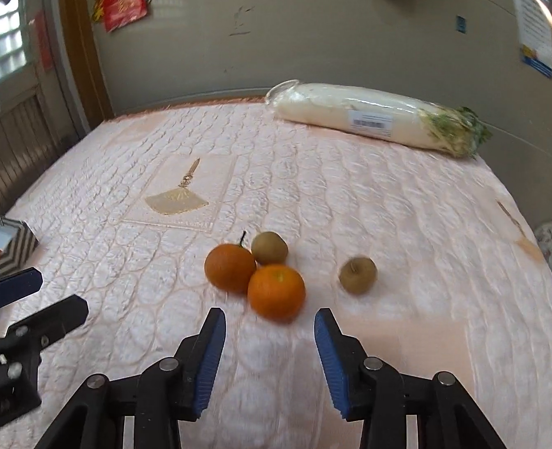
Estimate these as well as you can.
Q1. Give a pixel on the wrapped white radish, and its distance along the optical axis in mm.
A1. 374,118, 295mm

